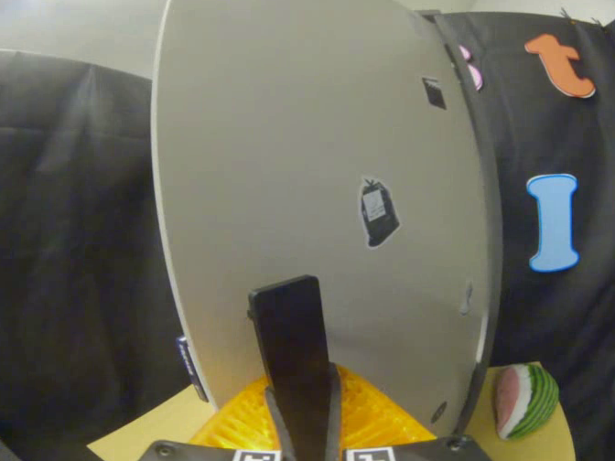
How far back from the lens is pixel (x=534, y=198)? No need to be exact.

617 millimeters or so.

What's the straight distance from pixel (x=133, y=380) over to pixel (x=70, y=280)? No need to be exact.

430 millimeters or so.

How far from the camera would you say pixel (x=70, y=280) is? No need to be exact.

Around 661 millimeters.

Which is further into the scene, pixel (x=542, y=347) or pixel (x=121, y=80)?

That would be pixel (x=121, y=80).

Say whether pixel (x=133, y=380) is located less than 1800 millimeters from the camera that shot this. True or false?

true

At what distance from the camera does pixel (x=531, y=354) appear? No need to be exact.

659 millimeters.

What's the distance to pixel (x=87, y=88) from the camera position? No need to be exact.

Maybe 671 millimeters.

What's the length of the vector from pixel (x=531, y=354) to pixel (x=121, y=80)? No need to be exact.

The distance is about 1724 millimeters.

